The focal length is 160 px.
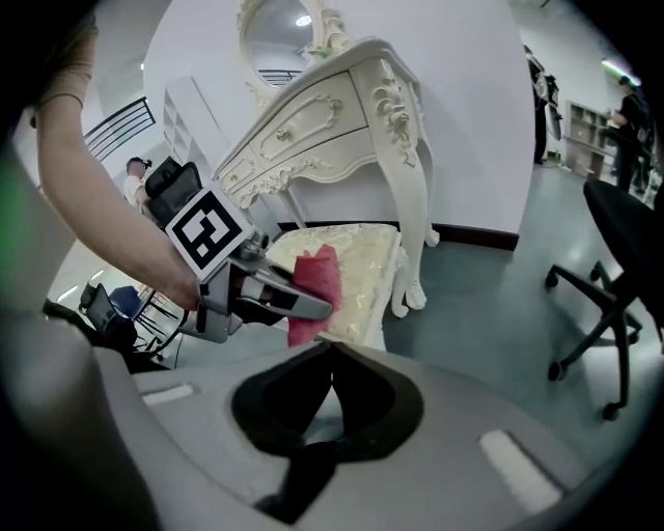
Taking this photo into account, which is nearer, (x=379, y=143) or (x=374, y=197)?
(x=379, y=143)

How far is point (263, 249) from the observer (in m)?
0.19

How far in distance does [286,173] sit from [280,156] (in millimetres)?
59

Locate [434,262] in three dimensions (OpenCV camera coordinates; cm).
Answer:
(48.7, -0.1, 68.9)

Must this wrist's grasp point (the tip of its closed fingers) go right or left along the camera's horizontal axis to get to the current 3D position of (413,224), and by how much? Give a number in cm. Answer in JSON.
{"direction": "right", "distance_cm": 19.6}

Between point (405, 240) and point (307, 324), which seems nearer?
point (307, 324)

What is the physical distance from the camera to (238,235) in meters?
0.12

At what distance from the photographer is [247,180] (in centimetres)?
58.0

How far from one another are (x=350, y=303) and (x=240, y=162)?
682 millimetres

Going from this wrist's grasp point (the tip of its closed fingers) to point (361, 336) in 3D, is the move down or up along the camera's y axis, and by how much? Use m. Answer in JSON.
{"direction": "down", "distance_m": 0.047}

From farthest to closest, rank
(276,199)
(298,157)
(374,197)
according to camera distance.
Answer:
(276,199), (374,197), (298,157)

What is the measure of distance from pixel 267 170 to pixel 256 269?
51.3cm

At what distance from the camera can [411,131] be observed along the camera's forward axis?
237 millimetres

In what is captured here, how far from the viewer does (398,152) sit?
259 mm

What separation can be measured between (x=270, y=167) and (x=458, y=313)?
2.853 ft

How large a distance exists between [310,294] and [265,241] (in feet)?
0.29

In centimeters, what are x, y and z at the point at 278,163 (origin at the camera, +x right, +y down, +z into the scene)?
(-18.0, -32.3, 44.0)

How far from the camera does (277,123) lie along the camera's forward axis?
31.9 cm

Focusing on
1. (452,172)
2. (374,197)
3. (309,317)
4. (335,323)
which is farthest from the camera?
(374,197)

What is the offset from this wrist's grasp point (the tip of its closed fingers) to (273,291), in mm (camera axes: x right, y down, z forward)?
(-56, -23, 47)

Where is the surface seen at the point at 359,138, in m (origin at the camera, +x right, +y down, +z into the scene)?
(0.053, -0.263, 0.277)

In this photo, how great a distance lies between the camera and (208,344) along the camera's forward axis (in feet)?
2.91

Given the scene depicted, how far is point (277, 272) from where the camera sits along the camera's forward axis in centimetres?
19.9

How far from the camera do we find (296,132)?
313 mm

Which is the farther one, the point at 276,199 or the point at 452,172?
the point at 276,199

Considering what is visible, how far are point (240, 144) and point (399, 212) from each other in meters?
0.59

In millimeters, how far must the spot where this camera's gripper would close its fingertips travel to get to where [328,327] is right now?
101
